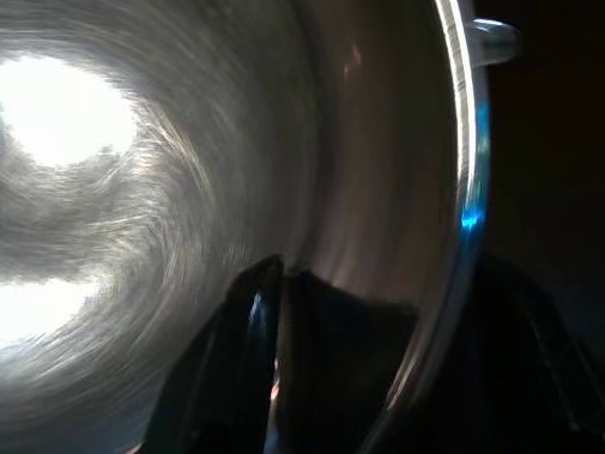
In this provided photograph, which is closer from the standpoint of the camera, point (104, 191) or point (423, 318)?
point (423, 318)

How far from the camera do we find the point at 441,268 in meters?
0.081

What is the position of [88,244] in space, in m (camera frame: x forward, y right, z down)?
(0.116, -0.050, 0.004)

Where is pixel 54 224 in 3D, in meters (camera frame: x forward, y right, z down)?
(0.110, -0.055, -0.001)

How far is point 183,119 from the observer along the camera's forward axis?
115 millimetres

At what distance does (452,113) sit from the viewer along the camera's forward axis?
7.9cm

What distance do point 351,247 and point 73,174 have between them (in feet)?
0.214

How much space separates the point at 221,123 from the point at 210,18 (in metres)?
0.024

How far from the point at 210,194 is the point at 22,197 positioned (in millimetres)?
41

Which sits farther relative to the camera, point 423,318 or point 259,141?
point 259,141

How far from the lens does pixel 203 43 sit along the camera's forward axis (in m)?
0.112

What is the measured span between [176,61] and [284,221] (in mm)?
45

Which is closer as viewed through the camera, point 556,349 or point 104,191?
point 556,349

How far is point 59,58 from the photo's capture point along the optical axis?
0.380ft

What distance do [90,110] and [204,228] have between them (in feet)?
0.126

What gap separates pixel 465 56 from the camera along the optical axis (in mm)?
76

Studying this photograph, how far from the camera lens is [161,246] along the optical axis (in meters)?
0.120

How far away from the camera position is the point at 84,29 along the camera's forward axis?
11.2cm

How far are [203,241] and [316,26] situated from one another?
58 mm

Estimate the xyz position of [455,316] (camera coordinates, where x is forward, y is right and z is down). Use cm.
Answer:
(7.7, 2.5, 1.4)

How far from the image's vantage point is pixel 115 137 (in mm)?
114
